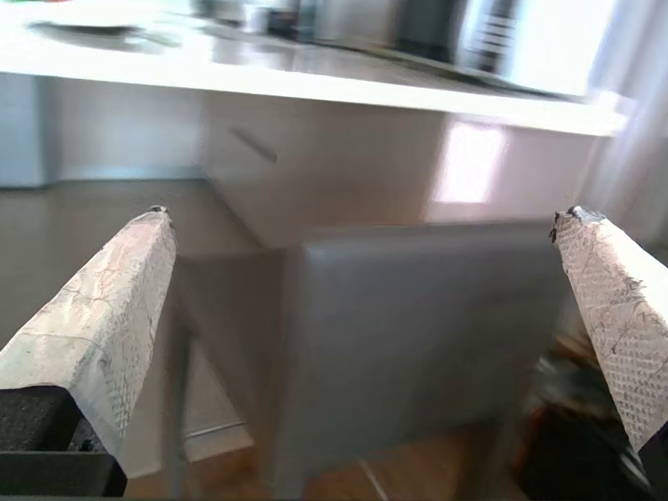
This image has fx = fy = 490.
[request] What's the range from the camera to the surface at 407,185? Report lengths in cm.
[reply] Approximately 111.1 centimetres
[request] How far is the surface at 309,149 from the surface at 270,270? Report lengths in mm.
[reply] Approximately 823 millimetres
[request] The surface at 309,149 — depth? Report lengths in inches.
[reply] Approximately 58.9 inches
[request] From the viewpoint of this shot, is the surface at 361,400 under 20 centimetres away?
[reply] No
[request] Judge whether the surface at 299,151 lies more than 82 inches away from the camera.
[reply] No
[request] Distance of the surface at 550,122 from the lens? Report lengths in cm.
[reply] Approximately 108.4 centimetres
